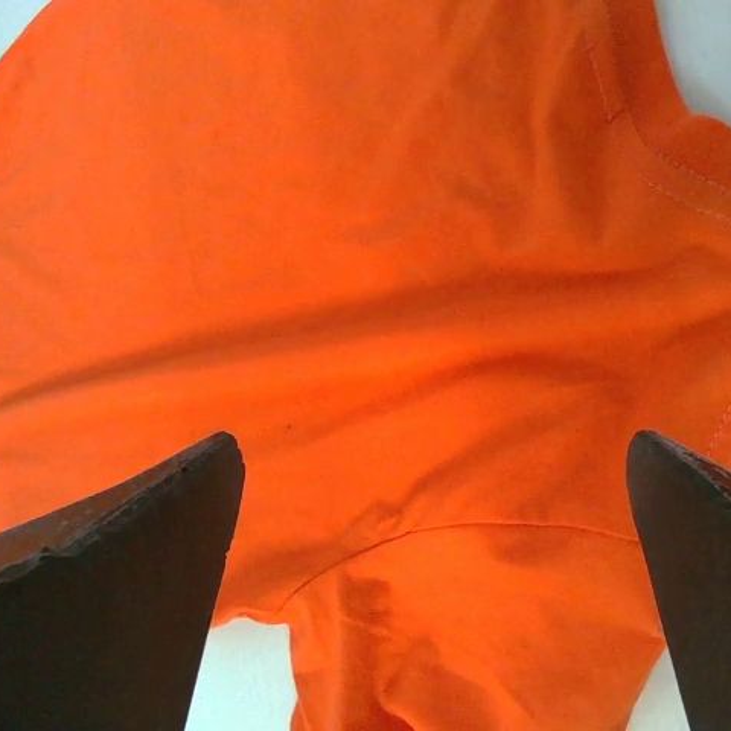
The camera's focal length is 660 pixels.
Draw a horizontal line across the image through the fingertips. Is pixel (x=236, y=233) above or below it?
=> above
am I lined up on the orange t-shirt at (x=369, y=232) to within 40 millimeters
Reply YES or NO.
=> NO
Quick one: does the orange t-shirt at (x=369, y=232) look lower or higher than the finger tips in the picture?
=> higher
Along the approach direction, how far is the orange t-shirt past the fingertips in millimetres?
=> 156 millimeters
